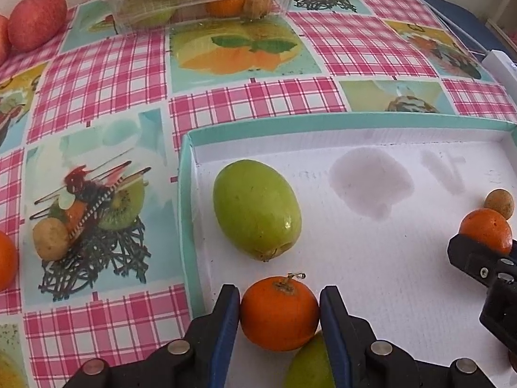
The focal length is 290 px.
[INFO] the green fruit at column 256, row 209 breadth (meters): 0.037
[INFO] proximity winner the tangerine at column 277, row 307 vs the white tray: tangerine
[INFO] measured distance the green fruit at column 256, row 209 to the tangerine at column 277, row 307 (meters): 0.042
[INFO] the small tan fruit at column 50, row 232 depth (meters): 0.122
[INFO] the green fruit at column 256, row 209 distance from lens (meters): 0.123
